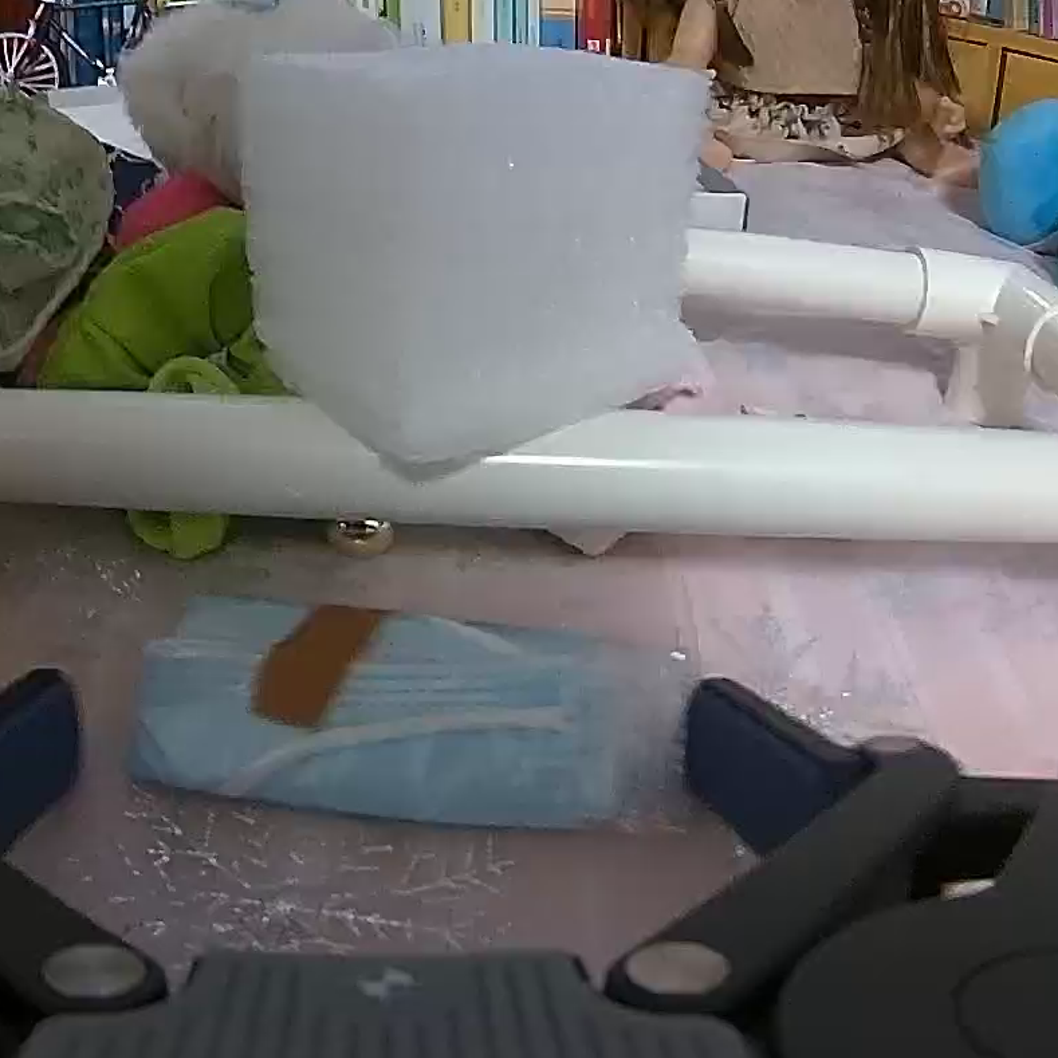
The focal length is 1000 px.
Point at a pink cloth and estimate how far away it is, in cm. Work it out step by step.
Position in the image: (181, 196)
Opposite edges: (119, 223), (209, 183)
Size in pixels = sqrt((209 - 119)^2 + (223 - 183)^2) = 98 px
Real size ≈ 2.2 cm
Distance = focal length * real size / size in pixels = 1000 * 2.2 / 98 = 22.4 cm
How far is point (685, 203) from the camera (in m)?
0.155
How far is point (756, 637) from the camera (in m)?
0.180
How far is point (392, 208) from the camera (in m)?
0.137
